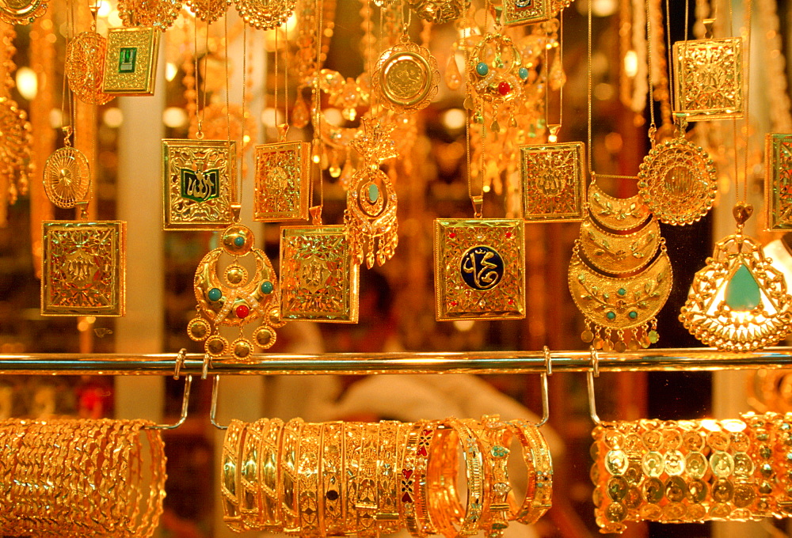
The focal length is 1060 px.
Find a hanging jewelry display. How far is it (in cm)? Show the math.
Location: (372, 197)
Endpoints: (369, 268), (374, 119)
Apparent size = √((374 - 369)² + (268 - 119)²) = 149 px
True size ≈ 9.0 cm
Depth = focal length · true size / apparent size = 1060 · 9.0 / 149 = 64.0 cm
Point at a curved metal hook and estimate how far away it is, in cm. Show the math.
Location: (183, 407)
Endpoints: (166, 429), (192, 376)
Apparent size = √((192 - 166)² + (429 - 376)²) = 59 px
True size ≈ 3.6 cm
Depth = focal length · true size / apparent size = 1060 · 3.6 / 59 = 64.7 cm
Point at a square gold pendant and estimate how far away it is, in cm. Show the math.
Location: (479, 269)
Endpoints: (477, 219), (481, 319)
Apparent size = √((481 - 477)² + (319 - 219)²) = 100 px
True size ≈ 6.0 cm
Depth = focal length · true size / apparent size = 1060 · 6.0 / 100 = 63.6 cm
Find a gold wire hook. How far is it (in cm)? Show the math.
Location: (591, 384)
Endpoints: (593, 346), (594, 422)
Apparent size = √((594 - 593)² + (422 - 346)²) = 76 px
True size ≈ 4.6 cm
Depth = focal length · true size / apparent size = 1060 · 4.6 / 76 = 64.2 cm
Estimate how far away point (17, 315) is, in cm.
69.1
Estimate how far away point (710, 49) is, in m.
0.626
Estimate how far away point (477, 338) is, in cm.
67.7
